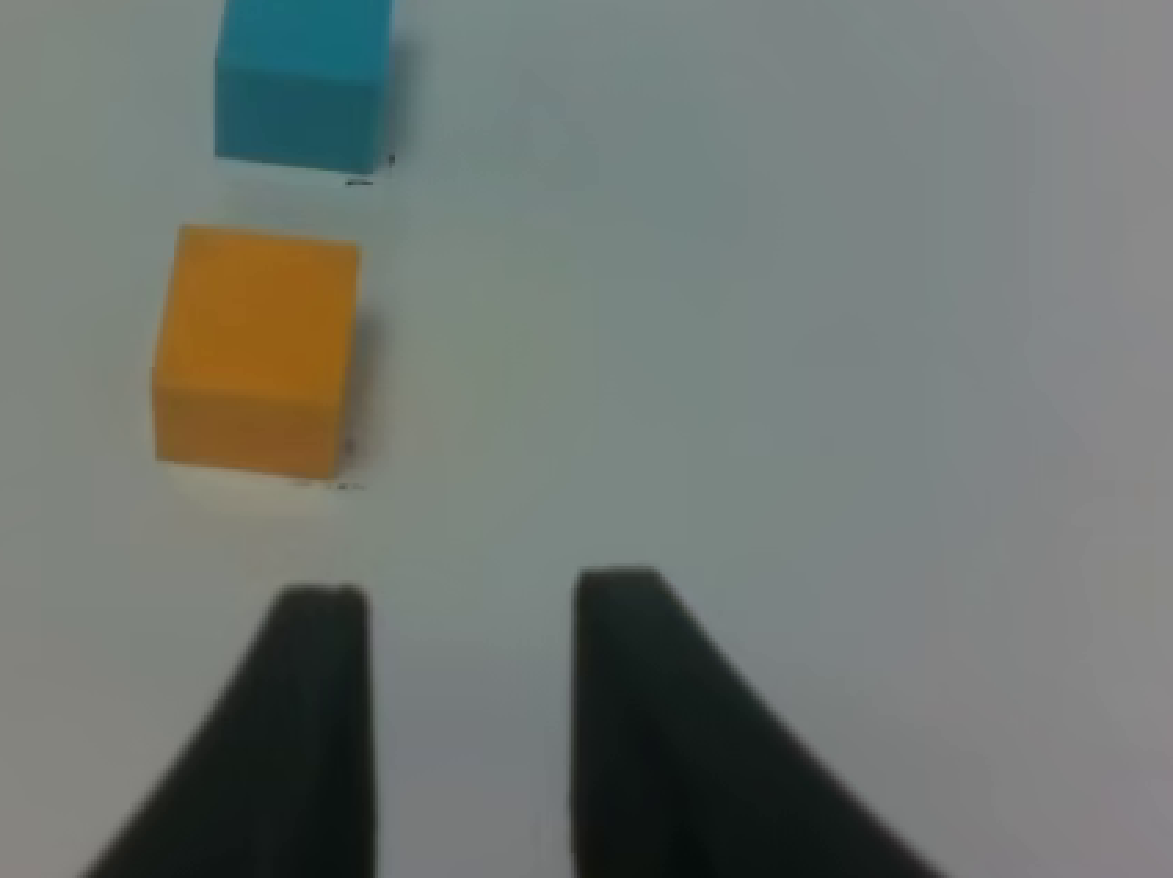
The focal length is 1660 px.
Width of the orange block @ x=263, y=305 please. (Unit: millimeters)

It measures about 40mm.

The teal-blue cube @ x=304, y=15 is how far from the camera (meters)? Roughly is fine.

Depth: 0.40m.

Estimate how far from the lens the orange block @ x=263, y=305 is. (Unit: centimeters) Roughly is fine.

Close to 36cm.

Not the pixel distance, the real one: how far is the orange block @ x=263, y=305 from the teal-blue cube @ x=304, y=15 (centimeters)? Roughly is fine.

Straight line: 8cm.

